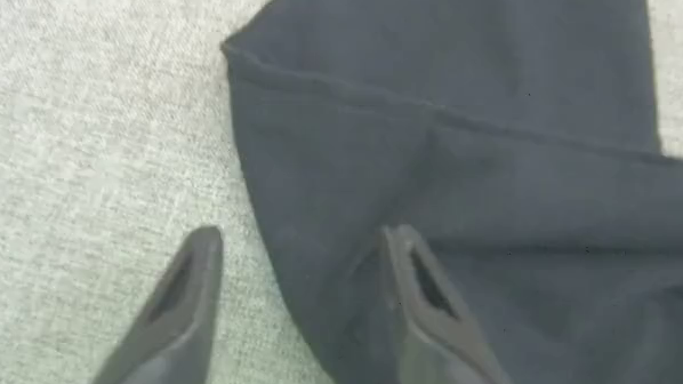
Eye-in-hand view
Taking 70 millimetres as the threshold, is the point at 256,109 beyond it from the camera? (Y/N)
Y
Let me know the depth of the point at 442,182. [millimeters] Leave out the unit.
132
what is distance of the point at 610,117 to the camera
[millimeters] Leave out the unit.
147
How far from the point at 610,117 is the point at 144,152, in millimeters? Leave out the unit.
116
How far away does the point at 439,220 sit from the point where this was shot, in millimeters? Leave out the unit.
129
